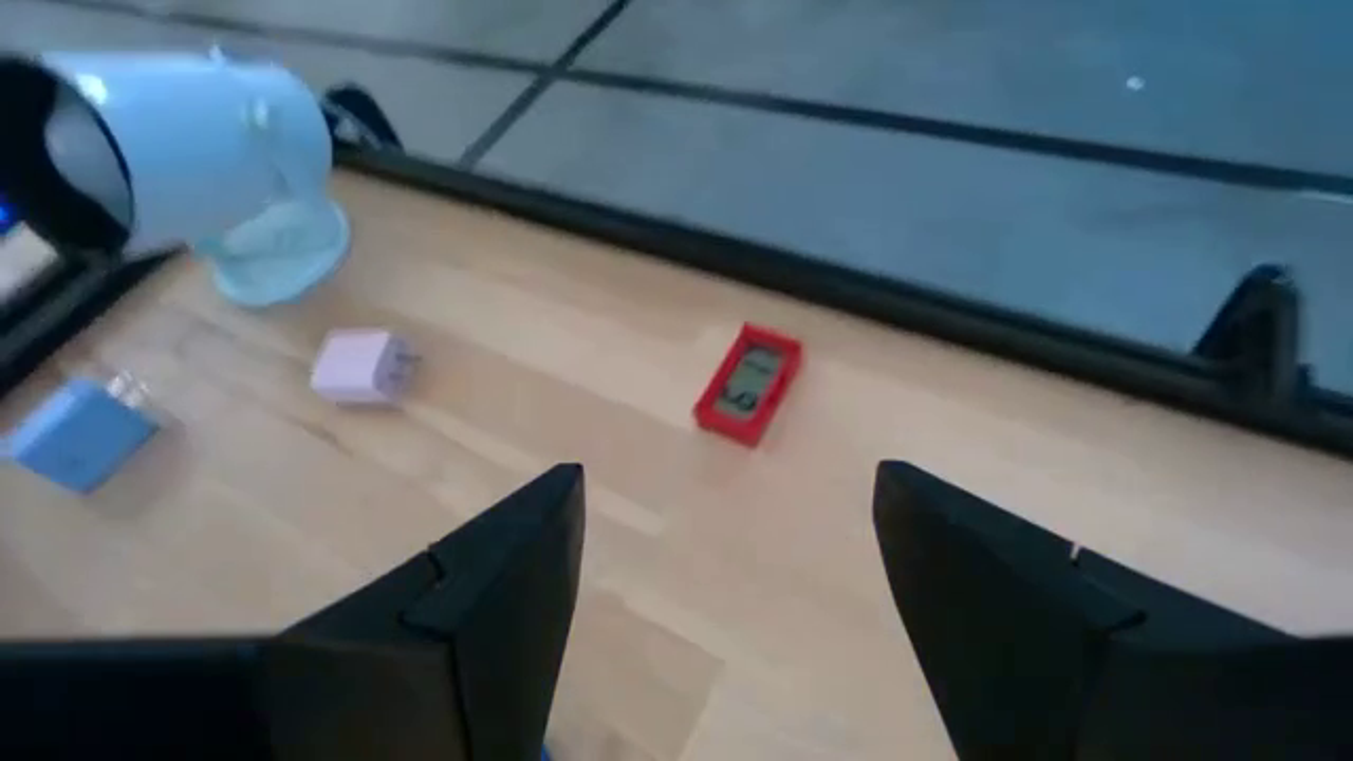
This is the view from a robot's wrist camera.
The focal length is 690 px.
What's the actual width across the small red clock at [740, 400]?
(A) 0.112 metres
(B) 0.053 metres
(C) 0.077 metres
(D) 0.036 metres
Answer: (D) 0.036 metres
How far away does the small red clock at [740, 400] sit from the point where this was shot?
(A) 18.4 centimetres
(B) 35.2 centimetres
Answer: (B) 35.2 centimetres
